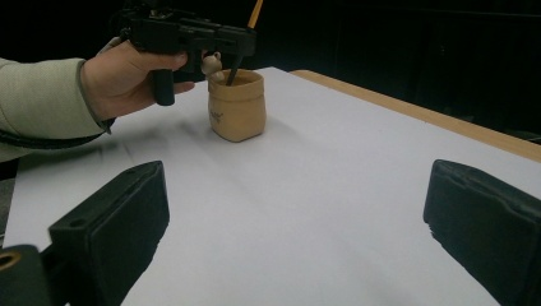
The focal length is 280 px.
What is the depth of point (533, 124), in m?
1.590
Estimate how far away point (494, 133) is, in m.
0.418
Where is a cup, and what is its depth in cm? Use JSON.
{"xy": [239, 105], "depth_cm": 34.6}
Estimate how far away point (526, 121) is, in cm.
160.5
